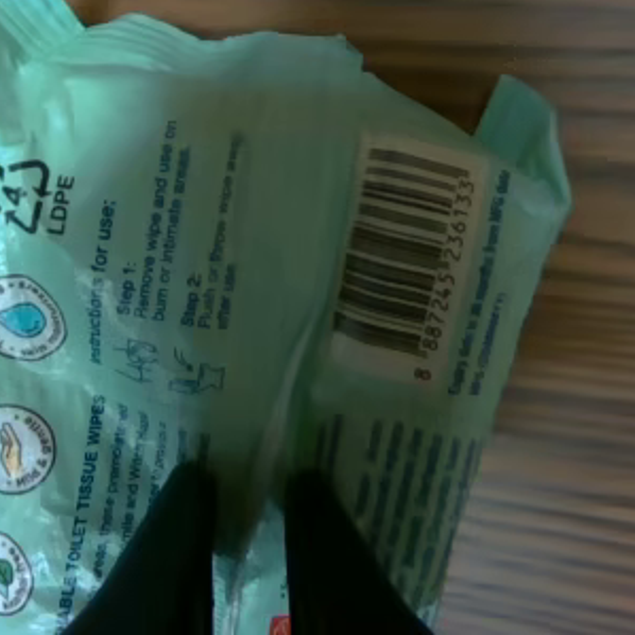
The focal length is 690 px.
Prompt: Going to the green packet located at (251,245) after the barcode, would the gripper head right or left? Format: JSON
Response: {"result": "left"}

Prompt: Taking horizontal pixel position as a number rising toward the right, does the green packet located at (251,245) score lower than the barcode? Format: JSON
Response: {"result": "yes"}

